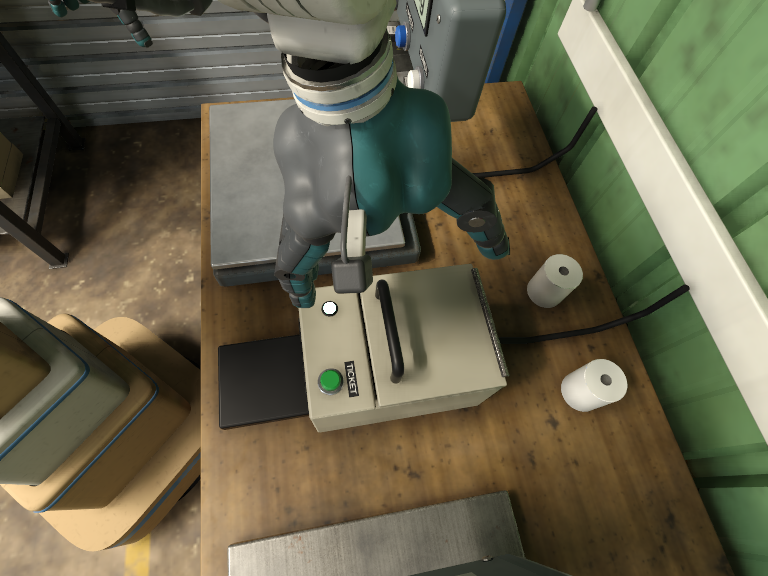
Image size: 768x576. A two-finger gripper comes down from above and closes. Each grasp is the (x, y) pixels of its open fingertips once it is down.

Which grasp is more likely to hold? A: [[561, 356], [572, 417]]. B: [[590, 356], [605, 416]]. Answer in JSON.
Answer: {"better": "B", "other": "slips"}

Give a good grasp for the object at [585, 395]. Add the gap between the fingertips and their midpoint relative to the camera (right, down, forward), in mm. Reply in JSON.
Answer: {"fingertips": [[578, 359], [610, 412]], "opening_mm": 81, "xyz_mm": [301, 140, 626]}

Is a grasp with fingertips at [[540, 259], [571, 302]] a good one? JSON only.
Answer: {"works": true}

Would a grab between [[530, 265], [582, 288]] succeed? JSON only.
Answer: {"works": true}

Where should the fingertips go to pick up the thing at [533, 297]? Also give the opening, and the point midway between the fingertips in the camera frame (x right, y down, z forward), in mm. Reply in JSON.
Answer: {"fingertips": [[534, 264], [575, 297]], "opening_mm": 80, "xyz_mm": [272, -12, 696]}

